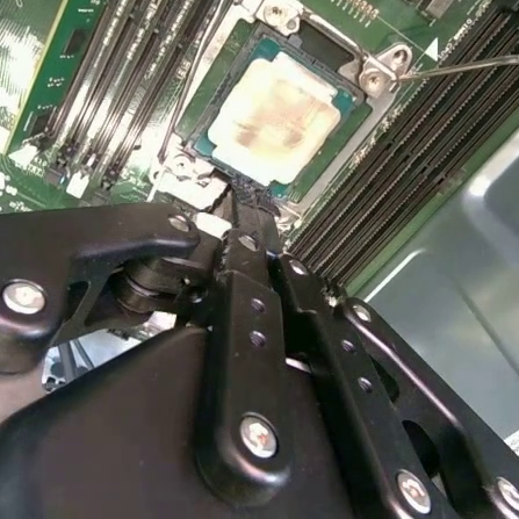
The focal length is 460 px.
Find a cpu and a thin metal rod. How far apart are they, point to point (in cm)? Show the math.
Cpu: pixel (278, 114), depth ≈ 18.3 cm
Thin metal rod: pixel (497, 62), depth ≈ 16.7 cm
Difference in the image plane ≈ 8.0 cm
Depth difference = 18.3 − 16.7 = 1.6 cm
Total distance = √(difference in the image plane² + depth difference²) = √(8.0² + 1.6²) = 8.2 cm
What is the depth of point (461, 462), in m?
0.09
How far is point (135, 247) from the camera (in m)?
0.10
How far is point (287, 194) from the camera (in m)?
0.21
